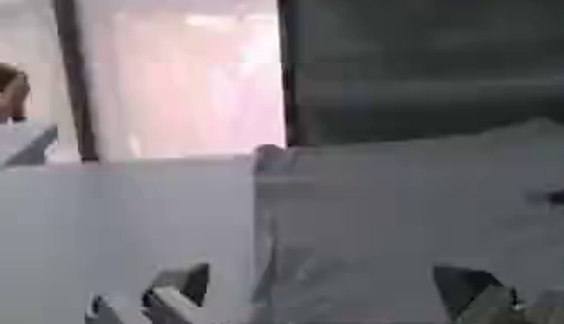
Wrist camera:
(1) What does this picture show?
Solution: A blurry view shows crumpled grey fabric lying on a pale surface, with gripper fingers at the bottom and a bright pane and a dark panel behind.
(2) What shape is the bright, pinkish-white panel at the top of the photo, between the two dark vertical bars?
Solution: Rectangle
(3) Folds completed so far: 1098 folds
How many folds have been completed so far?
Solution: 1098 folds have been completed so far.
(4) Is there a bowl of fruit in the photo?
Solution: No, there is no bowl of fruit in the photo.
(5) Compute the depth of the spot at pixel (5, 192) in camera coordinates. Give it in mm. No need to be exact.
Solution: 611 mm.
